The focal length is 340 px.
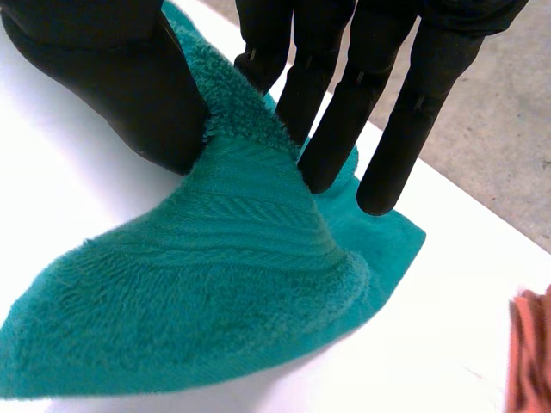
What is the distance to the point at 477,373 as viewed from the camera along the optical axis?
0.873ft

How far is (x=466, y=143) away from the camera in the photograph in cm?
56.8

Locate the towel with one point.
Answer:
(224,292)

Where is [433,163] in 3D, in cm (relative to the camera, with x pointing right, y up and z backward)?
(28.8, 7.3, -60.5)

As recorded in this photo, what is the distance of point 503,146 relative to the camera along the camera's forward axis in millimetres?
542

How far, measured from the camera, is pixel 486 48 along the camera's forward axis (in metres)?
0.51

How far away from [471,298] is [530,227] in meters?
0.33

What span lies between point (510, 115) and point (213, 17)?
58.1 centimetres

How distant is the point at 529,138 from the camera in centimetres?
52.0

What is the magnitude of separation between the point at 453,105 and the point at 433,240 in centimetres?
28.6

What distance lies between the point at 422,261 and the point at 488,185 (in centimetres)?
32.0

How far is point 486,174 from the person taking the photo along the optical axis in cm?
56.6

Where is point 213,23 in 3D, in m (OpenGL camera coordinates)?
(-0.121, 0.367, -0.686)

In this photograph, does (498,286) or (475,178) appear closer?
(498,286)

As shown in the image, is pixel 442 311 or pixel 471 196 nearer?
pixel 442 311

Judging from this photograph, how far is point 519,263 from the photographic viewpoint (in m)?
0.46

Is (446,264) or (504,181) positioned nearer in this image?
(446,264)

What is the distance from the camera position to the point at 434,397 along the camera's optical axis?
0.762ft
